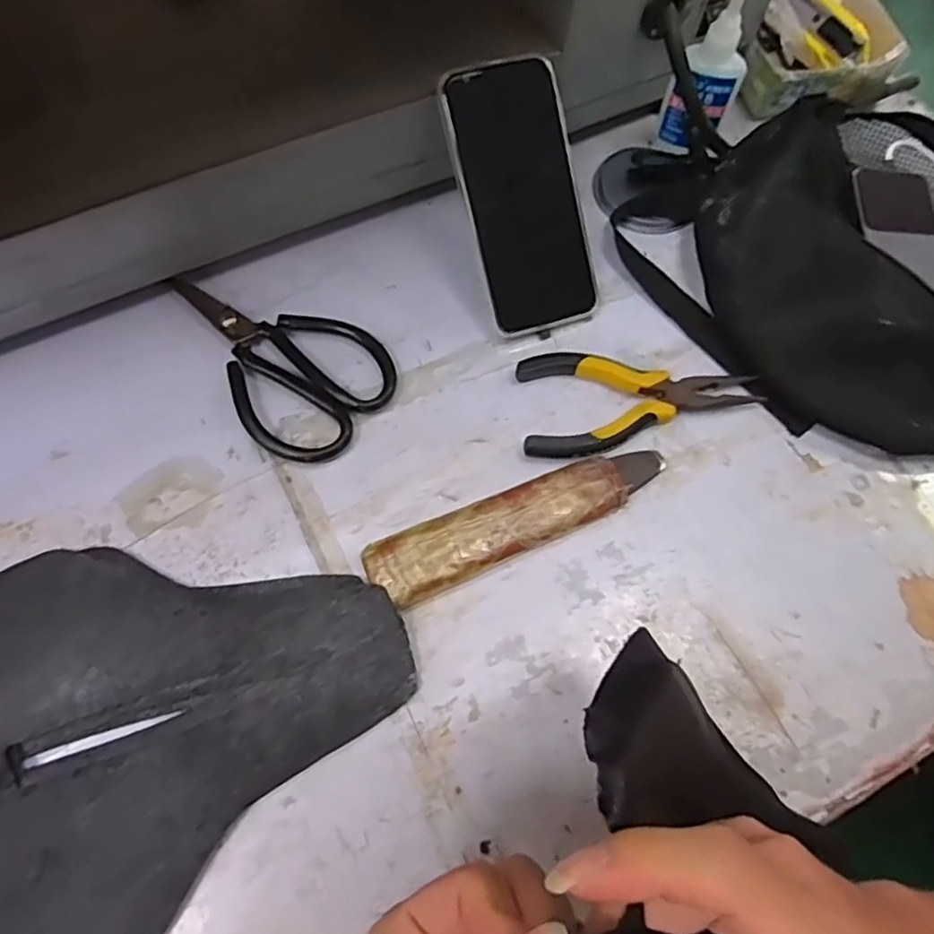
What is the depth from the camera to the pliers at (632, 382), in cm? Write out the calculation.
Opposite edges: (515, 371), (764, 400)
True size across the view ~ 16.1 cm
Size in pixels = sqrt((764 - 515)**2 + (400 - 371)**2) = 251 px
Focal length ~ 660 px
Distance from the camera = focal length * true size / size in pixels = 660 * 16.1 / 251 = 42.3 cm
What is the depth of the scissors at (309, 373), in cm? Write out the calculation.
Opposite edges: (165, 282), (377, 340)
True size across the view ~ 14.3 cm
Size in pixels = sqrt((377 - 165)**2 + (340 - 282)**2) = 220 px
Distance from the camera = focal length * true size / size in pixels = 660 * 14.3 / 220 = 42.9 cm
